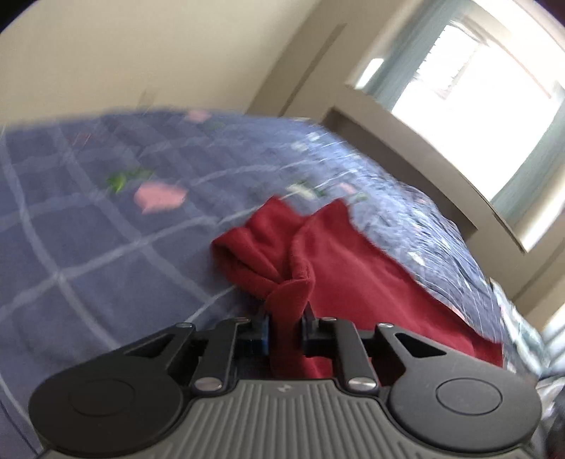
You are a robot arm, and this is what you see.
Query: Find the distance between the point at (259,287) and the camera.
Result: About 17.3 centimetres
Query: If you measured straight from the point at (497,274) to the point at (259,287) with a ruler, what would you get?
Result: About 215.2 centimetres
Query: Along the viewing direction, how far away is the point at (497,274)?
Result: About 153.3 centimetres
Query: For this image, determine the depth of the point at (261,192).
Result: About 32.3 centimetres
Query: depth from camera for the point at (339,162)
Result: About 73.2 centimetres
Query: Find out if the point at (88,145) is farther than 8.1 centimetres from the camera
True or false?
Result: True
